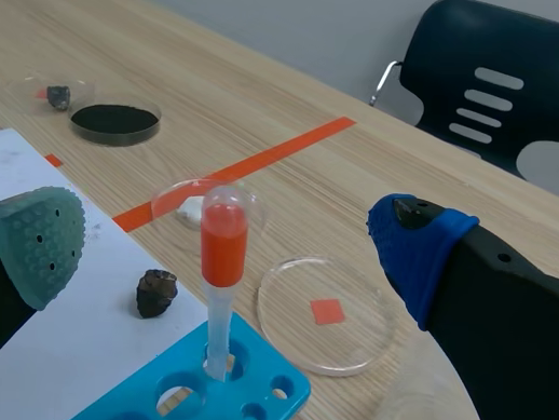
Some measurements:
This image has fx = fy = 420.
<question>At what distance from the camera does the bright blue plastic rack seen at 122,419 appear, in inches? Answer in a sentence.</question>
<answer>The estimated depth of the bright blue plastic rack seen at 122,419 from the camera is 5.6 in.</answer>
